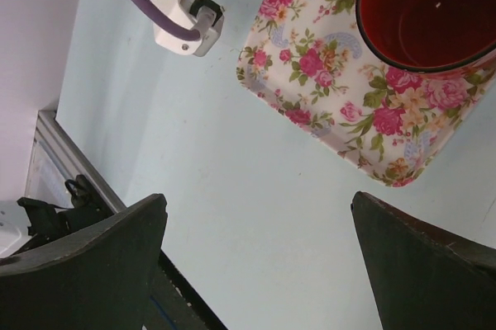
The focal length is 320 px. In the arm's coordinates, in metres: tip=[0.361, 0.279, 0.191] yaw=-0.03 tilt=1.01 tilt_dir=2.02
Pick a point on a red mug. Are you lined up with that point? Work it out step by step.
Red mug: pixel (438, 19)
Where the gripper would land if lowered straight down: (368, 174)
Offset right in the picture ≈ 0.052 m
Offset up in the picture ≈ 0.121 m
Picture right, in the arm's axes = (cos(yaw), sin(yaw)) = (cos(-0.03), sin(-0.03)) = (1.000, -0.030)
Picture up, in the arm's axes = (-sin(yaw), cos(yaw)) = (0.030, 1.000)
Move = offset right × picture right + offset up × picture up = 0.052 × (1.000, -0.030) + 0.121 × (0.030, 1.000) = (0.056, 0.119) m
Goal = tip + move = (0.361, 0.279) + (0.056, 0.119) = (0.417, 0.398) m
Length of the move = √(0.056² + 0.119²) = 0.132 m
Lined up (within 0.02 m)? 0.132 ≥ 0.02, so no
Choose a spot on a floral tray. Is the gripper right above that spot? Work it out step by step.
Floral tray: pixel (387, 118)
Where the gripper would land if lowered straight down: (368, 174)
Offset right in the picture ≈ 0.013 m
Offset up in the picture ≈ 0.048 m
Picture right, in the arm's axes = (cos(yaw), sin(yaw)) = (cos(-0.03), sin(-0.03)) = (1.000, -0.030)
Picture up, in the arm's axes = (-sin(yaw), cos(yaw)) = (0.030, 1.000)
Move = offset right × picture right + offset up × picture up = 0.013 × (1.000, -0.030) + 0.048 × (0.030, 1.000) = (0.014, 0.048) m
Goal = tip + move = (0.361, 0.279) + (0.014, 0.048) = (0.375, 0.327) m
Length of the move = √(0.014² + 0.048²) = 0.050 m
Lined up (within 0.02 m)? 0.050 ≥ 0.02, so no
